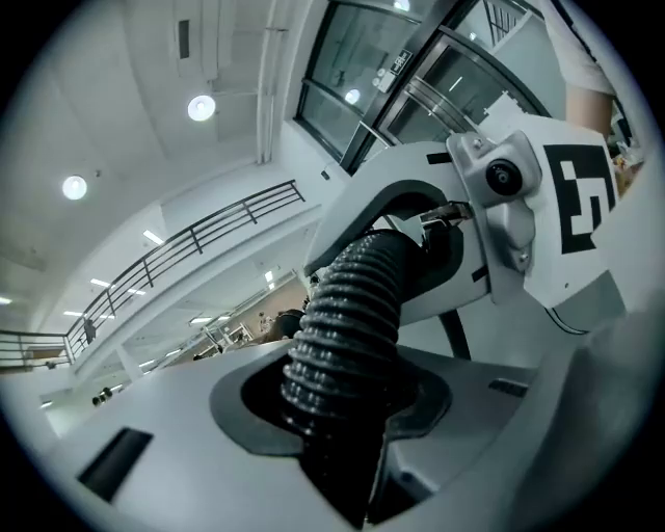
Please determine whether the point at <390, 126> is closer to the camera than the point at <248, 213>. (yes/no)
Yes

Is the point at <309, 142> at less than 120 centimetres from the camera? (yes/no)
No

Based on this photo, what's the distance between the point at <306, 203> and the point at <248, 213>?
130 centimetres

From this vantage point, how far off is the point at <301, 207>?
335 centimetres

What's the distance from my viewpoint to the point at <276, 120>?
275 centimetres

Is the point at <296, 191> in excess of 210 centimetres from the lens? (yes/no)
Yes

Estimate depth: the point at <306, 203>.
342 centimetres

